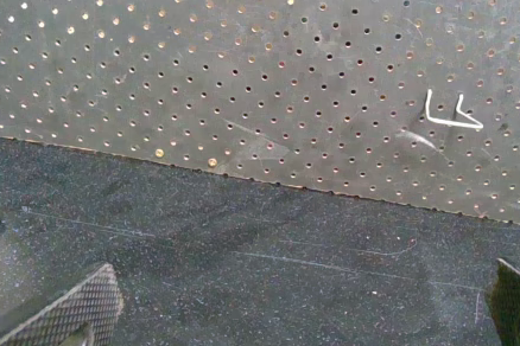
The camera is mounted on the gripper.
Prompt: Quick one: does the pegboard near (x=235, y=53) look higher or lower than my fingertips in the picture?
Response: higher

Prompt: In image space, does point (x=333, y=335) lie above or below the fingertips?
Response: below

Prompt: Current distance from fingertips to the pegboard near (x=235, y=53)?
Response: 26.1 cm

